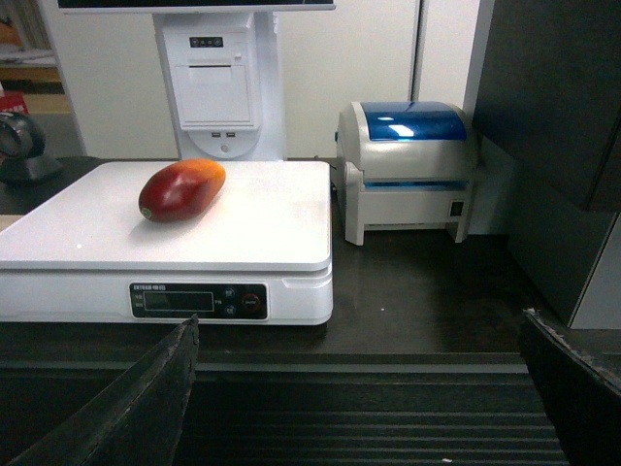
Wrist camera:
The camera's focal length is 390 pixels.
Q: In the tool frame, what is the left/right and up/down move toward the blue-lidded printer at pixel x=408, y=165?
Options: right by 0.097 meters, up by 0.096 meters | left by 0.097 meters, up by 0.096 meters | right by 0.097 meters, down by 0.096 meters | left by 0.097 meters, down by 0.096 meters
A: right by 0.097 meters, down by 0.096 meters
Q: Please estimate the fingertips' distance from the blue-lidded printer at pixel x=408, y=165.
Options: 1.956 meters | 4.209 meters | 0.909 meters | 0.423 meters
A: 0.423 meters
